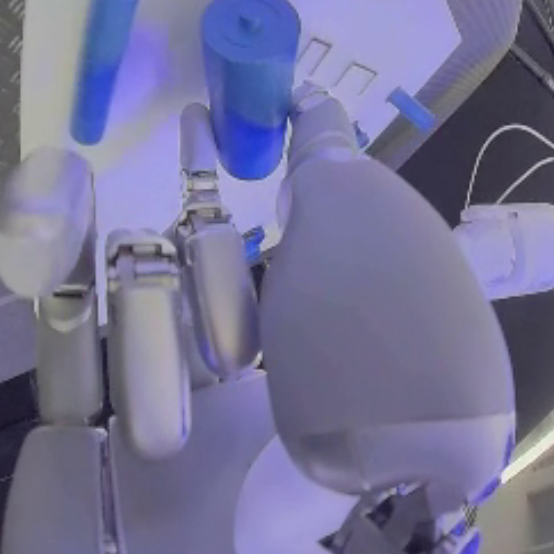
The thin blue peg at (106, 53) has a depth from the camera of 2.7 inches.
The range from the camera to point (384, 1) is 5.6 inches.
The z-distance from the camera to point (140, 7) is 3.0 inches.
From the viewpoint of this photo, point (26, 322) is 8.5 inches away.
